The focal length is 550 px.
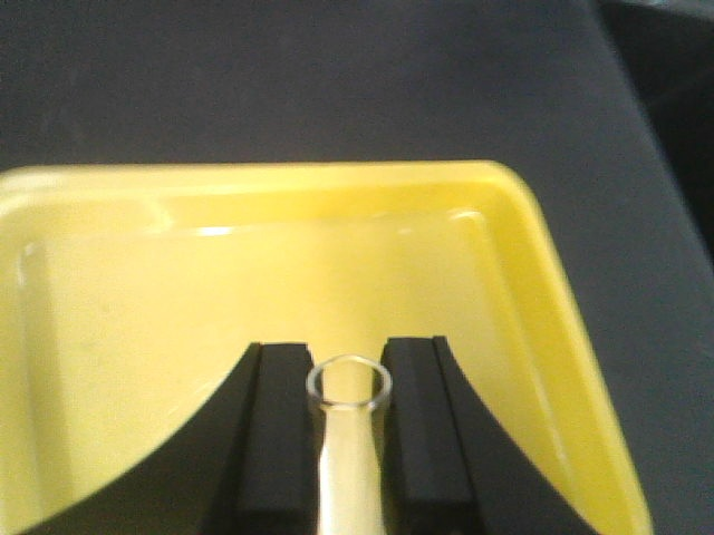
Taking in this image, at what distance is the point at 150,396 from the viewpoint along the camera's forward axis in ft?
0.84

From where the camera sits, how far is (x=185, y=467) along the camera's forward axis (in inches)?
2.86

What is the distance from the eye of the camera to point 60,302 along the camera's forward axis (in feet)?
0.83

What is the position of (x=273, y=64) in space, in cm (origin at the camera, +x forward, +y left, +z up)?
(35.6, 4.6, 11.7)

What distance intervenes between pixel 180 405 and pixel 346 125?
0.670 ft

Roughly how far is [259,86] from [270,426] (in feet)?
0.96

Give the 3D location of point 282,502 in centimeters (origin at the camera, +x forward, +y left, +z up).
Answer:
(7.2, 0.8, -3.4)

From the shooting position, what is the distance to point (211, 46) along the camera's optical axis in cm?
33.9

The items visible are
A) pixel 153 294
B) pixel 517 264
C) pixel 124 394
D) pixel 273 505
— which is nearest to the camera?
pixel 273 505

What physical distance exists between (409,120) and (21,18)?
0.800ft

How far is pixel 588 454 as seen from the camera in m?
0.34

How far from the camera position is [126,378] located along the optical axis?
0.26 meters

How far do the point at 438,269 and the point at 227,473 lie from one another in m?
0.30

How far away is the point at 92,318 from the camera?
0.26 metres

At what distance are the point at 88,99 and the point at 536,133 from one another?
341 millimetres

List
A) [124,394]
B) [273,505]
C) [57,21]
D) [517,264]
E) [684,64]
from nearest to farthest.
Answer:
[273,505] → [124,394] → [57,21] → [517,264] → [684,64]

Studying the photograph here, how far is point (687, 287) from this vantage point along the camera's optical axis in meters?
0.49

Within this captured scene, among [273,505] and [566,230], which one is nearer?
[273,505]

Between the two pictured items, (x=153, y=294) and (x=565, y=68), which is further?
(x=565, y=68)

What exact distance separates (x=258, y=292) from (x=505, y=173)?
0.627 ft

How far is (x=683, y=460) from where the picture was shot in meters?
0.41

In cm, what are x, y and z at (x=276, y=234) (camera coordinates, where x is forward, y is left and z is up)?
(31.3, 3.9, 0.5)

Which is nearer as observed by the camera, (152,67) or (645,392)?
(152,67)
